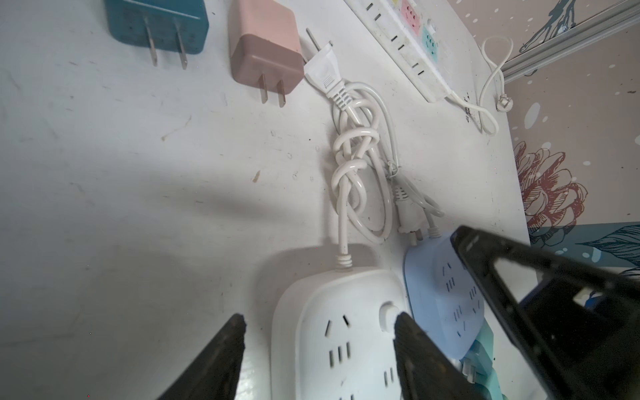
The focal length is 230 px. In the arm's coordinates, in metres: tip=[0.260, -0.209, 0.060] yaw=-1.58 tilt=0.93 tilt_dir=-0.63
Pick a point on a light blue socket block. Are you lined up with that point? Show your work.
Light blue socket block: at (447, 294)
Spot straight below the gripper: (263, 305)
Offset right in the image ~ 0.161 m
Offset up in the image ~ -0.008 m (as if seen from straight overhead; perspective puts the point's pixel above the landing spot)
Image right, in the arm's axes = (cos(yaw), sin(yaw)) = (cos(-1.58), sin(-1.58)) = (-0.009, -1.000)
Image up, in the arm's axes = (-sin(yaw), cos(yaw)) = (1.000, -0.009)
Move = offset right * image right + offset up * image up = 0.161 * (-0.009, -1.000) + (-0.008) * (1.000, -0.009) = (-0.009, -0.161) m
Goal = tip + move = (0.260, -0.209) + (-0.009, -0.161) = (0.251, -0.370) m
Distance to move = sqrt((-0.009)**2 + (-0.161)**2) = 0.161 m
Lined up (within 0.02 m)? 0.161 >= 0.02, so no
